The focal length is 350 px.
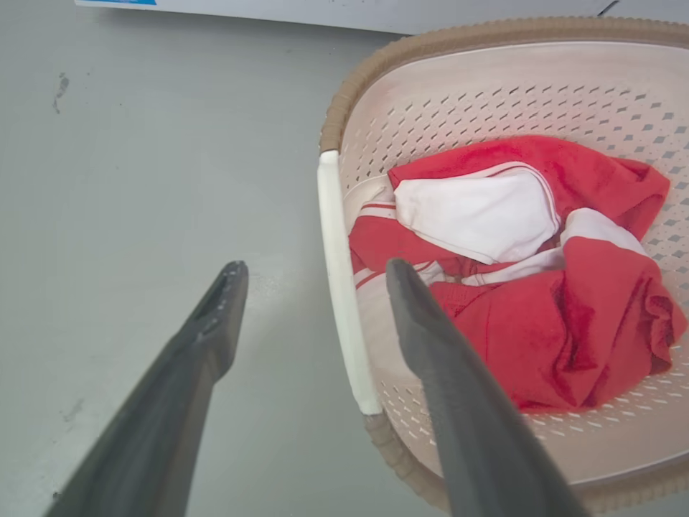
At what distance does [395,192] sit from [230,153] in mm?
177

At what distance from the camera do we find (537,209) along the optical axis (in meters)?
0.306

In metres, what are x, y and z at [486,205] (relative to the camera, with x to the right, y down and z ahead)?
(0.119, -0.045, 0.298)

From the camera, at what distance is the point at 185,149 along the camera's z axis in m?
0.355

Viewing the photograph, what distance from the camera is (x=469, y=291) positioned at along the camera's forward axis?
30.1 centimetres

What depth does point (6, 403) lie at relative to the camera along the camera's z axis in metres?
0.293

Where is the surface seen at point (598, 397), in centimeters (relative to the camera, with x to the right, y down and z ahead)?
(18.0, 9.9, 25.4)

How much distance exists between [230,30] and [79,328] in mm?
345

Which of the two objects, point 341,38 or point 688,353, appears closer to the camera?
point 688,353

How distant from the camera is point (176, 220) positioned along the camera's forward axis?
339 millimetres

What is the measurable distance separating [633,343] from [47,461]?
0.492 metres

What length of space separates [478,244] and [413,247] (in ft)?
0.175

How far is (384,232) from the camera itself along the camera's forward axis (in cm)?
31.3

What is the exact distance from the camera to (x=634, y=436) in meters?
0.219

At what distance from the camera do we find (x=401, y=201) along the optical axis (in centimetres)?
31.2

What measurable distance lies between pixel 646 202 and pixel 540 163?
0.097 meters

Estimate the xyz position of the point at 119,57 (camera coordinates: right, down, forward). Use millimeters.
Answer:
(-250, -225, 363)

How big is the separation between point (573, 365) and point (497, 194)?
143mm

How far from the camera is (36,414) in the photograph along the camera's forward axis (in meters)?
0.294

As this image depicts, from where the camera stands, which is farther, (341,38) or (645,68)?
(341,38)
